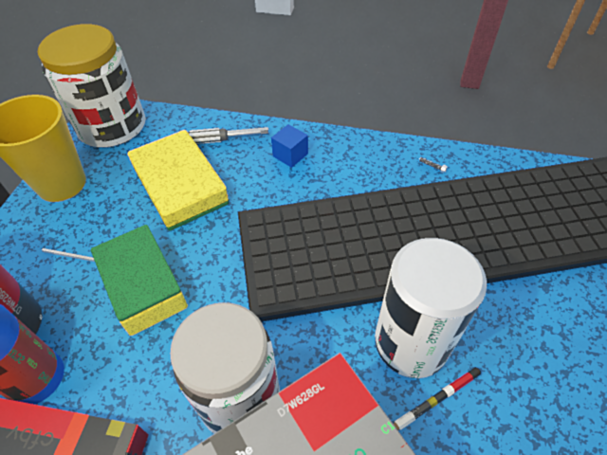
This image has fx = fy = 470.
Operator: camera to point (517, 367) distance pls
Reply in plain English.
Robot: In this image, the depth of point (517, 367) is roughly 410 millimeters.
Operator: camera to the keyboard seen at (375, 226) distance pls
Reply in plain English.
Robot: In this image, the depth of the keyboard seen at (375, 226) is roughly 486 millimeters.
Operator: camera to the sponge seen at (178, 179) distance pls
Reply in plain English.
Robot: In this image, the depth of the sponge seen at (178, 179) is roughly 515 millimeters.
